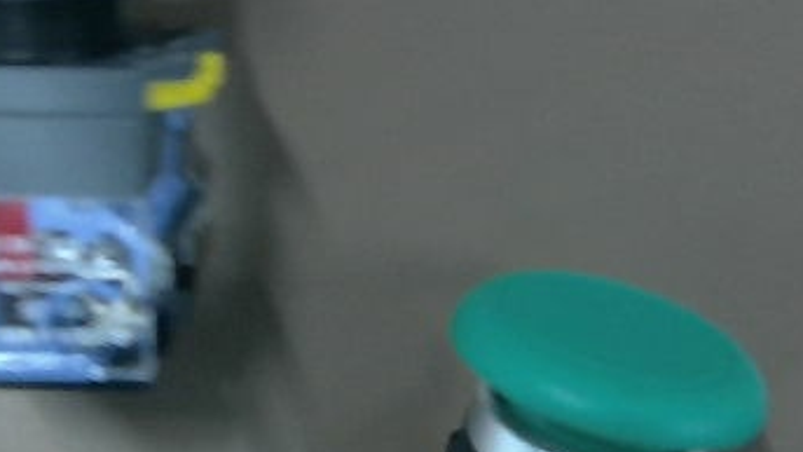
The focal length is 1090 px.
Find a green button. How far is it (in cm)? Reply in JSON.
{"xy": [602, 371], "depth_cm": 12.2}
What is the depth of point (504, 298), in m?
0.135
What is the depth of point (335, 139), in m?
0.155
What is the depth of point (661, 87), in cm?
15.4
